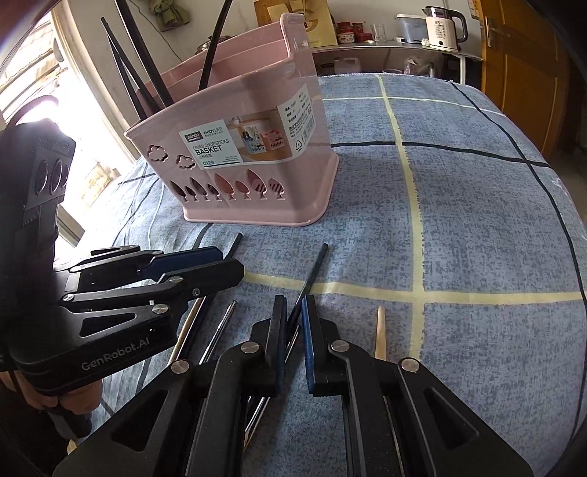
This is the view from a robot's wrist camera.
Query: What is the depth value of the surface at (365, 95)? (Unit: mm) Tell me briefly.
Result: Looks like 283 millimetres.
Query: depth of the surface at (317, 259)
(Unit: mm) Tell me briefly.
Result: Close to 141 millimetres.
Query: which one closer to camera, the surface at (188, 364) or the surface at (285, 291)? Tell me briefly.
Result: The surface at (188, 364), it seems.
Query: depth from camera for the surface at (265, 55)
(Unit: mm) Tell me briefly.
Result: Maybe 102 millimetres.
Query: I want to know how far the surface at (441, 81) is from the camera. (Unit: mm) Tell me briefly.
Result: It's roughly 282 millimetres from the lens.
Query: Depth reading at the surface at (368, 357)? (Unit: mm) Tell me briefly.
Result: Around 71 millimetres.
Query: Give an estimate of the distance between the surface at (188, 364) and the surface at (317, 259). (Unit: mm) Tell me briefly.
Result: 98 millimetres
